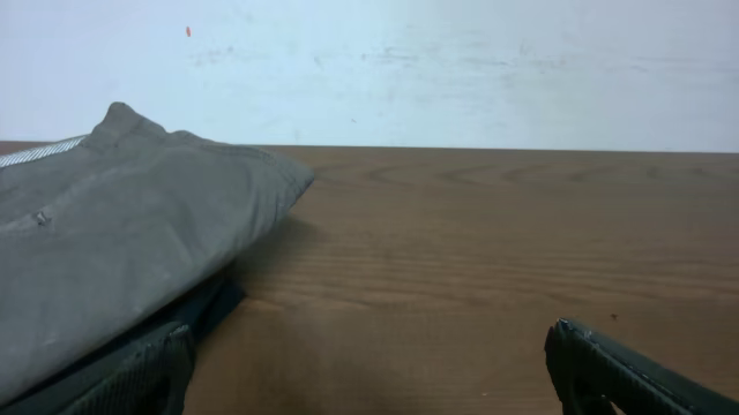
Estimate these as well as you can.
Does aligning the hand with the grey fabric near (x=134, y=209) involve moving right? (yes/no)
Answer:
no
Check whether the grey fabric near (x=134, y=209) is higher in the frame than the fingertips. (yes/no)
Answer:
Yes.
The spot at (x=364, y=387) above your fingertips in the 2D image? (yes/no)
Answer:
No.
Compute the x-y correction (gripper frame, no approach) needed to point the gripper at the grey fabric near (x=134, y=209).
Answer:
Shift 6.1 in to the left and 1.4 in down.
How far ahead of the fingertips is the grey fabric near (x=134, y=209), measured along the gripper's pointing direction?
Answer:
5.8 in ahead.
